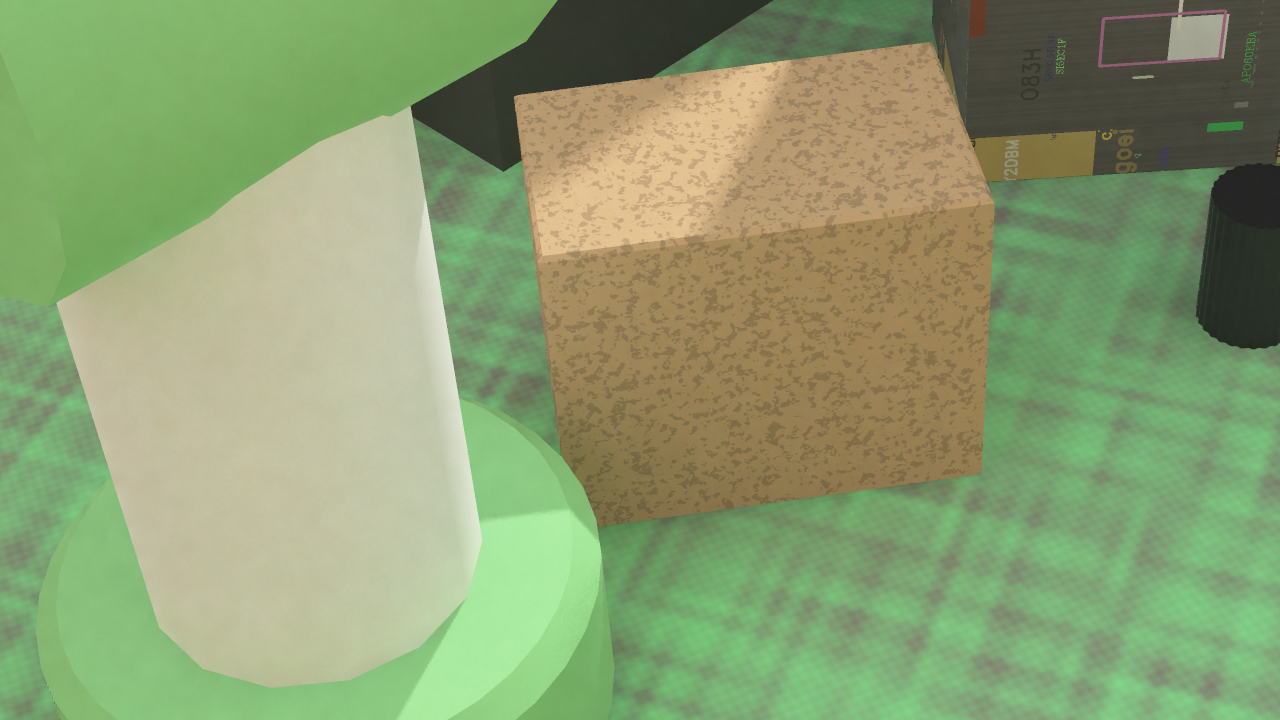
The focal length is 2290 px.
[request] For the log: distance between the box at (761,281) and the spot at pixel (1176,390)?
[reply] about 0.094 m
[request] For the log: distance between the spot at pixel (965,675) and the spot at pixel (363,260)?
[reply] about 0.135 m
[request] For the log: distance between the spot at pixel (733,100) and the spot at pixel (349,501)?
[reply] about 0.111 m
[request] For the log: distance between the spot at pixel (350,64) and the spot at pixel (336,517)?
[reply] about 0.074 m
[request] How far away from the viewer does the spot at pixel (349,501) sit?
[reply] about 0.311 m
